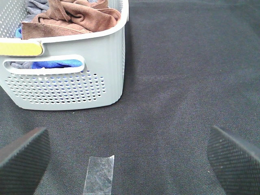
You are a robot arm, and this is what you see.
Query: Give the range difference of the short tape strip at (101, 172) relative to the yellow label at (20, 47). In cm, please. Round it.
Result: 7 centimeters
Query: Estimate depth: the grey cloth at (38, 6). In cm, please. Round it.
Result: 54 centimeters
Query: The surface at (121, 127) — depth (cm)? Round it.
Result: 40 centimeters
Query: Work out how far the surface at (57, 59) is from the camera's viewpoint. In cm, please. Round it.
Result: 30 centimeters
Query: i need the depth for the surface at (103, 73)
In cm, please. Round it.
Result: 34 centimeters
